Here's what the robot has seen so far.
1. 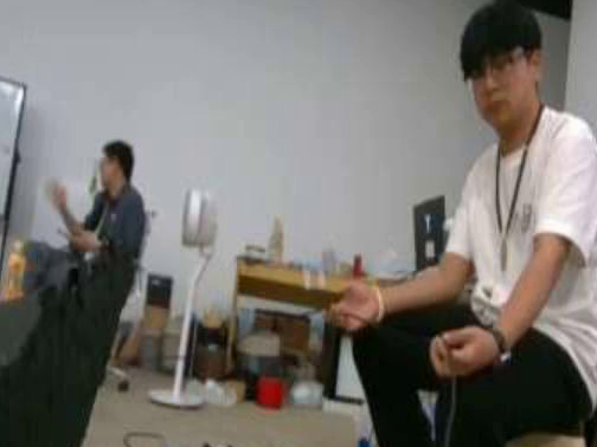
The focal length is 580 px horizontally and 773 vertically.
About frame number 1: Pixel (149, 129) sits 532 cm from the camera.
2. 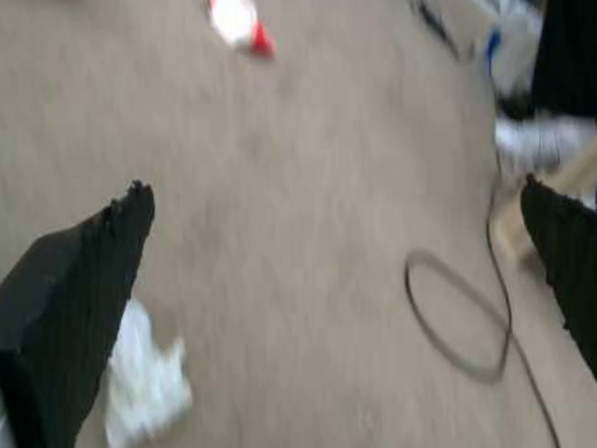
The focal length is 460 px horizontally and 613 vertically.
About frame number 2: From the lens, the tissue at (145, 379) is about 42 cm away.
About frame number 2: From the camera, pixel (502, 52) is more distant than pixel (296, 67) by 103 cm.
